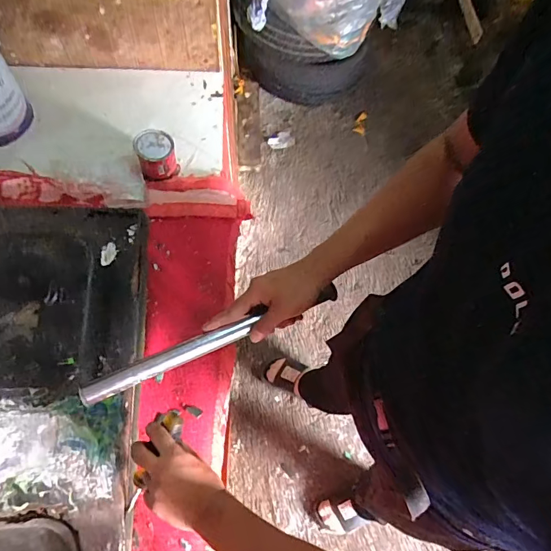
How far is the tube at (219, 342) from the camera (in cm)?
51.4
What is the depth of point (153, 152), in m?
0.77
